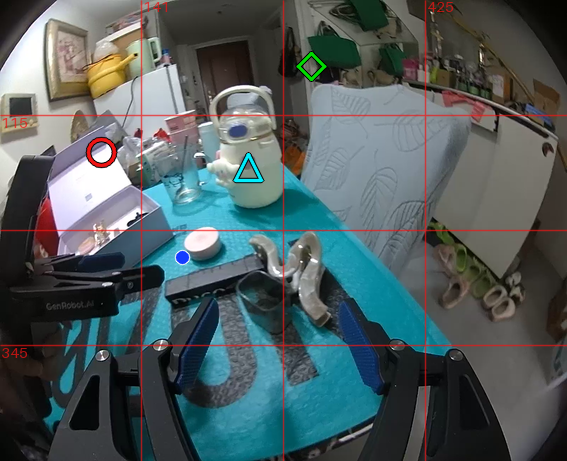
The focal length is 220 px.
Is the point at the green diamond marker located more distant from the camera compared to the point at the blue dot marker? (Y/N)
Y

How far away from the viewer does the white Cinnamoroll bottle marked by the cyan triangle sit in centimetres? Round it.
~29 centimetres

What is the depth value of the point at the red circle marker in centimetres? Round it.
~42 centimetres

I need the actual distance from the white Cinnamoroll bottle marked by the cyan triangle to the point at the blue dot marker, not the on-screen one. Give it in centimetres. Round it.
~16 centimetres

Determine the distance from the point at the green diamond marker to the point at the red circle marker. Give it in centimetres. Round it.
~184 centimetres

